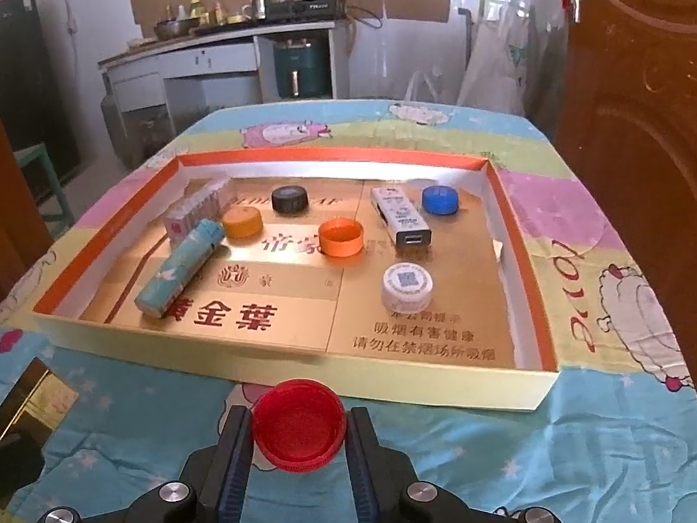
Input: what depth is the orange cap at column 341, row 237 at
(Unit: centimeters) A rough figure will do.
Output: Approx. 26 centimeters.
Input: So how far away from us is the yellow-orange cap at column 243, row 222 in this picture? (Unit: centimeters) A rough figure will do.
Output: Approx. 27 centimeters.
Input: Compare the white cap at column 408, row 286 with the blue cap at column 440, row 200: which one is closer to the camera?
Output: The white cap.
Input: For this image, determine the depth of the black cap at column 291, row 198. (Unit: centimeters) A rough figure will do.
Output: Approx. 30 centimeters.
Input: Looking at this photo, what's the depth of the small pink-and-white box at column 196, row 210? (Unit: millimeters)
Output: Approx. 289 millimeters.
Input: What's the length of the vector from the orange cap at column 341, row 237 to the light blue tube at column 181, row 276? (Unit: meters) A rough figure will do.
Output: Approx. 0.11 meters.
